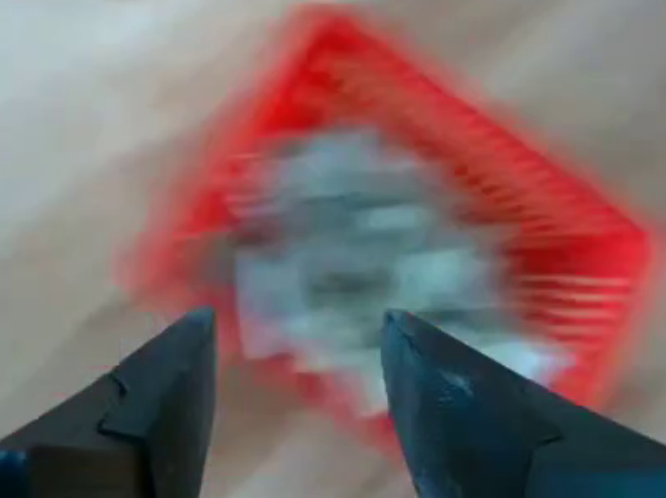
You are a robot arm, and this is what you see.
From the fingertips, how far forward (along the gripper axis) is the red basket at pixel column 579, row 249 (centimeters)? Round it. 11 cm from the fingertips.
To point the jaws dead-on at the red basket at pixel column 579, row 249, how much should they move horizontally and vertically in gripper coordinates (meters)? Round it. Move the gripper 0.12 m right and 0.02 m down.
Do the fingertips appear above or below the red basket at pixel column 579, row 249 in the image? The fingertips appear below the red basket at pixel column 579, row 249 in the image.
